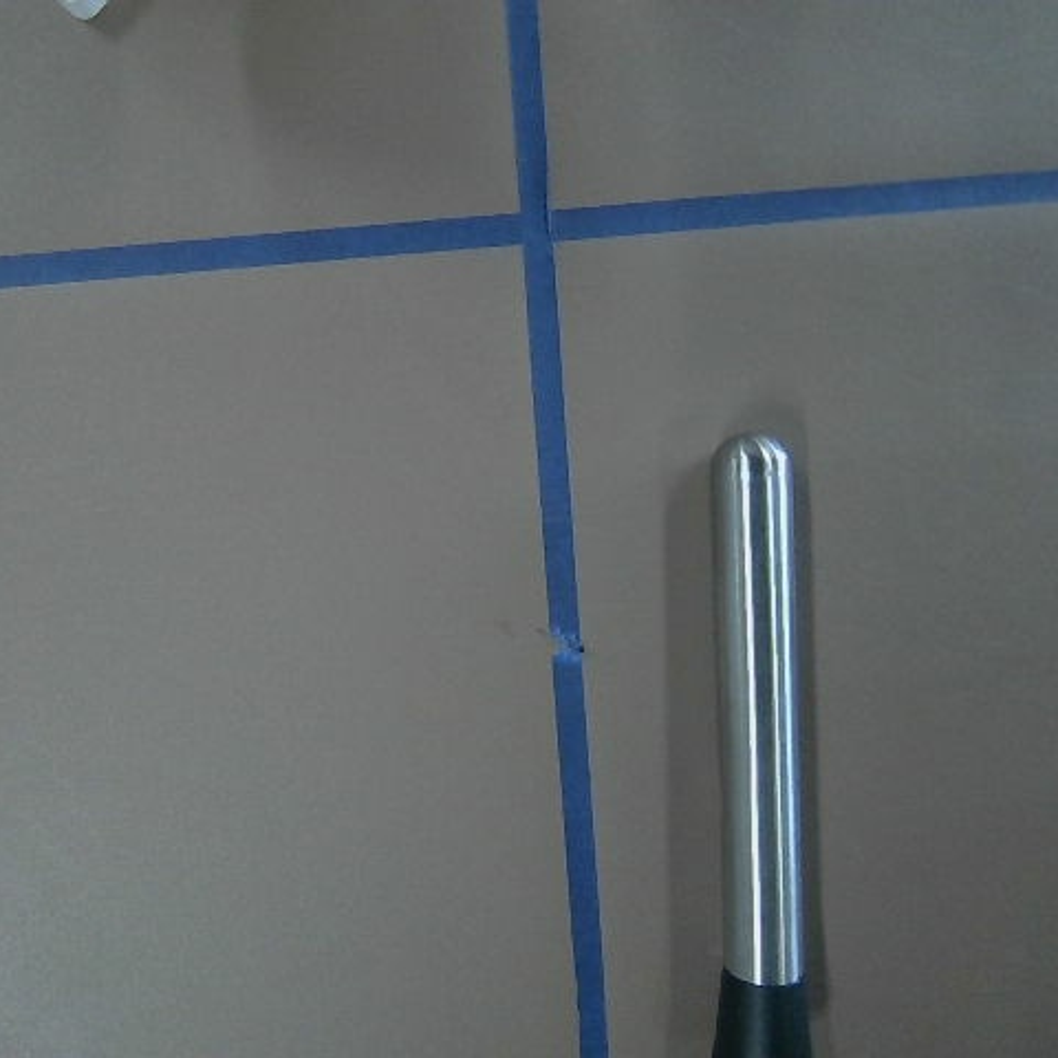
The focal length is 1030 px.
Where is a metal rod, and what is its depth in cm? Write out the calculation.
Pixel: (754, 622)
Opposite edges: (751, 435), (764, 983)
Size in the image = sqrt((764 - 751)^2 + (983 - 435)^2) = 548 px
Actual size ≈ 17.6 cm
Depth = focal length * actual size / size in the image = 1030 * 17.6 / 548 = 33.1 cm
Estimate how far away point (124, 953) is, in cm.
34.8
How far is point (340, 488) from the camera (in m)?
0.333
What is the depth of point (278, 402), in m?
0.330
